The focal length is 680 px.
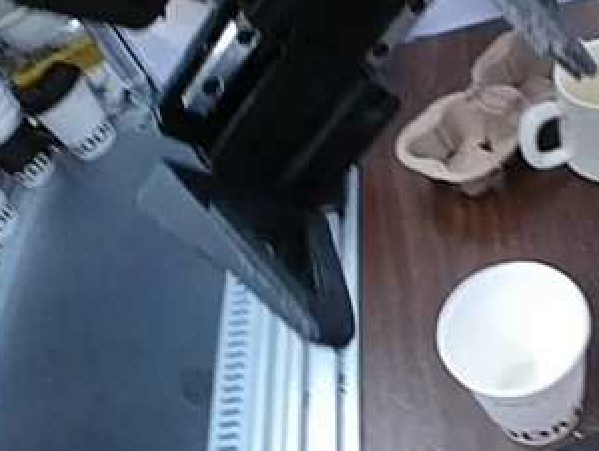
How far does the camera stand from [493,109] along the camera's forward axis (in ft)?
1.92

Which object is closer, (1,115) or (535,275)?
(535,275)

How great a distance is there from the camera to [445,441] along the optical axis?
1.474 feet

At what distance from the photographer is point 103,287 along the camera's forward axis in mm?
712

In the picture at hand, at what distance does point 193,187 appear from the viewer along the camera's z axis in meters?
0.20

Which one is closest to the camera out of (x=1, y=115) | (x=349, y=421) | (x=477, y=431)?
(x=477, y=431)

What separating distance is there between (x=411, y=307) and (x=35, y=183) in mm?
607

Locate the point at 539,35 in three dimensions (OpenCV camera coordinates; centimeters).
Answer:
(5.2, -4.3, 14.0)

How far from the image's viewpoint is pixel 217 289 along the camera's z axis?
63.6 cm

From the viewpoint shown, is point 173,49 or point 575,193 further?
point 173,49

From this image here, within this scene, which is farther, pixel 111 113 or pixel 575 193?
pixel 111 113

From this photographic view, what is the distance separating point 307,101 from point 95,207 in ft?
2.12

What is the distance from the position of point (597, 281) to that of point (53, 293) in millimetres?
574

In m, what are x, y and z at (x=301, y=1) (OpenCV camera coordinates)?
(0.000, -0.065, 0.190)

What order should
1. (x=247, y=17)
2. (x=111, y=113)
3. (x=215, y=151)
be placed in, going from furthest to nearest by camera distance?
1. (x=111, y=113)
2. (x=215, y=151)
3. (x=247, y=17)

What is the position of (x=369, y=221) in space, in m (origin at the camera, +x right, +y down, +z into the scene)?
(0.064, -0.004, 0.616)

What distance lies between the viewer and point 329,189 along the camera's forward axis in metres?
0.24

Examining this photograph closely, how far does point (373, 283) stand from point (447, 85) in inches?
10.18

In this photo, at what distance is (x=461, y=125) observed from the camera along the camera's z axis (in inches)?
24.06

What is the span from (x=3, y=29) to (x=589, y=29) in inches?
31.71

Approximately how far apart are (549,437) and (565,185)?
0.23m

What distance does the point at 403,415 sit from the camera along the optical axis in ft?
1.56

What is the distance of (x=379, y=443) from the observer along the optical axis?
0.47 metres
